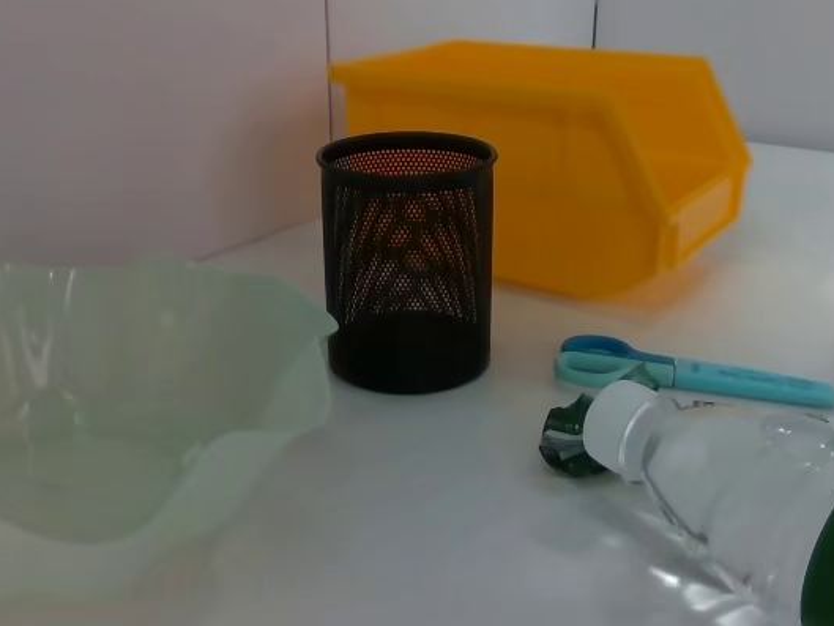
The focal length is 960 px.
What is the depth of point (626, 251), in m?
0.495
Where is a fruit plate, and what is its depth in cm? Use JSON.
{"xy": [238, 407], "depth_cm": 41.6}
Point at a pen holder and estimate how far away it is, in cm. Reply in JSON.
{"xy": [405, 265], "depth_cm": 41.0}
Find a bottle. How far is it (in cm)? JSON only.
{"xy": [773, 502], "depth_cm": 26.8}
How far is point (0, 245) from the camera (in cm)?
47.5
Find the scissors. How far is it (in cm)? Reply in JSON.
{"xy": [694, 374], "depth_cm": 43.1}
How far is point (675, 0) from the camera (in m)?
0.921
